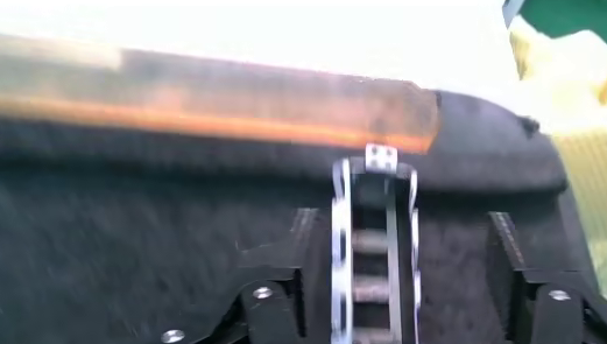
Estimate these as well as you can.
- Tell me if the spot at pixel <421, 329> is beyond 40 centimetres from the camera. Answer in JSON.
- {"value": false}
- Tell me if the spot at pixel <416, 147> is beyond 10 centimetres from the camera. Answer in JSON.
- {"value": true}
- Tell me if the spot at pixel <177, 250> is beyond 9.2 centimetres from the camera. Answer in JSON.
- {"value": true}
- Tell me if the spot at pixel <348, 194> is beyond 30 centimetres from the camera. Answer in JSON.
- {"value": false}
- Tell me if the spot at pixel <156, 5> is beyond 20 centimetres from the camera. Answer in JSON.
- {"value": true}
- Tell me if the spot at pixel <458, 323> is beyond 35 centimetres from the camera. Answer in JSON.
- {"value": false}
